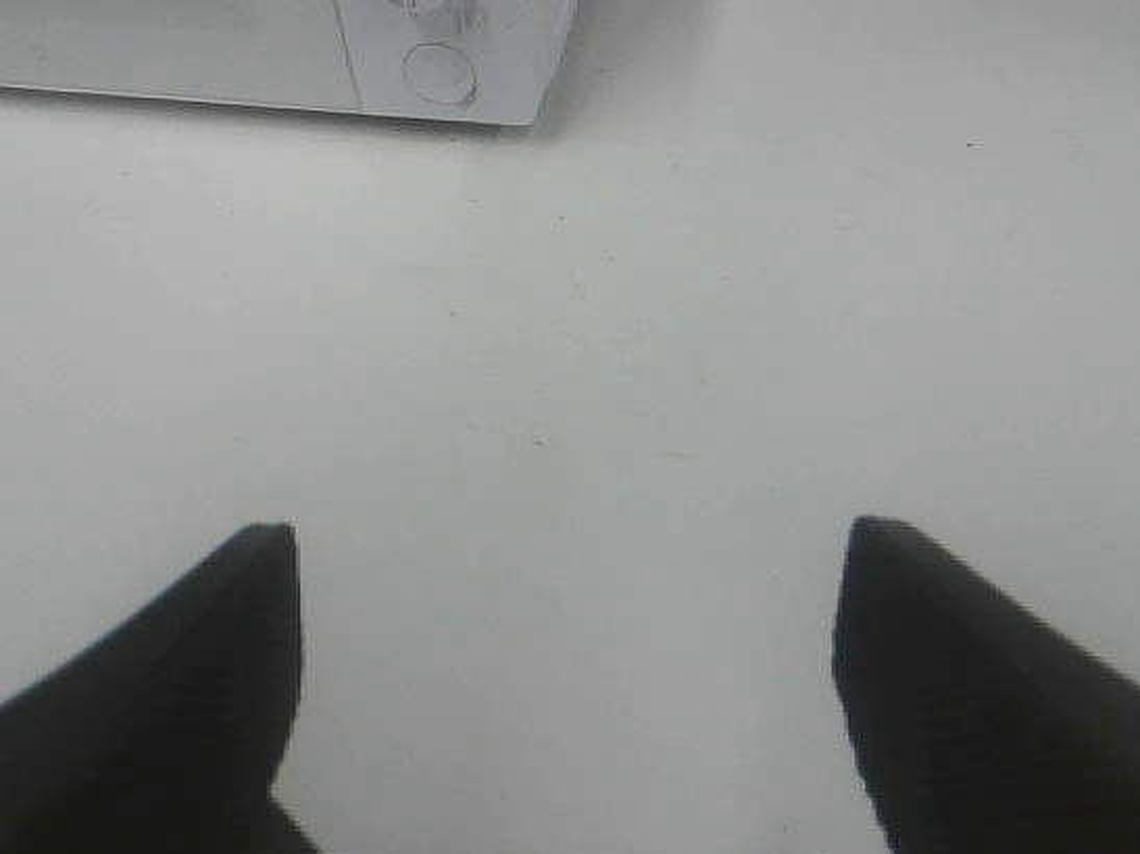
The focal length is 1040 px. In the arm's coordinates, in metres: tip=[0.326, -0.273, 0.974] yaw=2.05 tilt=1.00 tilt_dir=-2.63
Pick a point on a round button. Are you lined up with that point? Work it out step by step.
Round button: pixel (438, 71)
Going straight down, the gripper lands: below the picture
Error right in the picture ≈ -0.067 m
Error up in the picture ≈ 0.359 m
Picture right, in the arm's axes = (cos(yaw), sin(yaw)) = (cos(2.05), sin(2.05)) = (-0.461, 0.887)
Picture up, in the arm's axes = (-sin(yaw), cos(yaw)) = (-0.887, -0.461)
Move = error right × picture right + error up × picture up = -0.067 × (-0.461, 0.887) + 0.359 × (-0.887, -0.461) = (-0.288, -0.225) m
Goal = tip + move = (0.326, -0.273) + (-0.288, -0.225) = (0.038, -0.498) m
Distance to move = √((-0.288)² + (-0.225)²) = 0.365 m
Lined up (within 0.02 m)? 0.365 ≥ 0.02, so no
